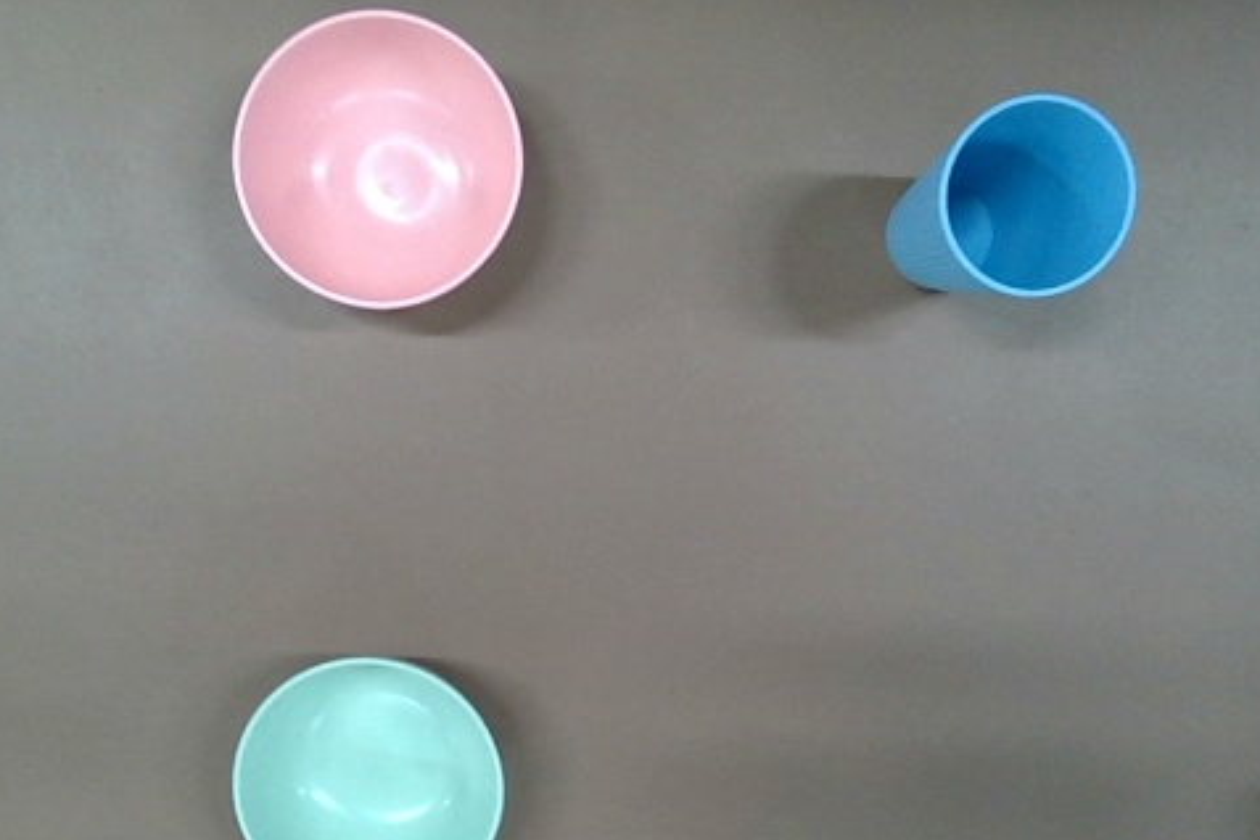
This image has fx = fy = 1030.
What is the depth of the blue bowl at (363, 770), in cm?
52.6
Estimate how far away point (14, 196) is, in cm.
52.6
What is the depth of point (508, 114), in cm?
48.2
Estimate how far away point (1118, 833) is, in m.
0.554
